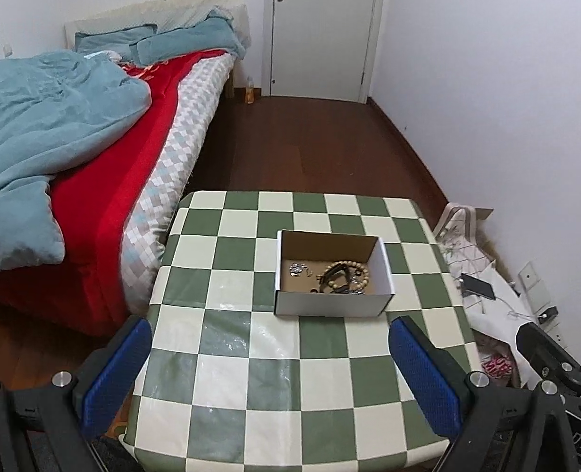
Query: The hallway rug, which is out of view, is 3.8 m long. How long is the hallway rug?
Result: The hallway rug is 3.8 m long.
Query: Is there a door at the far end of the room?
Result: Yes, there is a door at the far end of the room.
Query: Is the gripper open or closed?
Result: The gripper is open.
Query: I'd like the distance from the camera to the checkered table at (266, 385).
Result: 0.36m
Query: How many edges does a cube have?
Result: Twelve edges
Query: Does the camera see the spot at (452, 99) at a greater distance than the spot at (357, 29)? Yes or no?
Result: no
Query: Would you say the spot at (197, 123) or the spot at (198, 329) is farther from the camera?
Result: the spot at (197, 123)
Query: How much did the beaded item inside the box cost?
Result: I can't tell from the photo how much the beaded item cost.
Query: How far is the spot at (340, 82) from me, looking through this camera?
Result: 2.19m
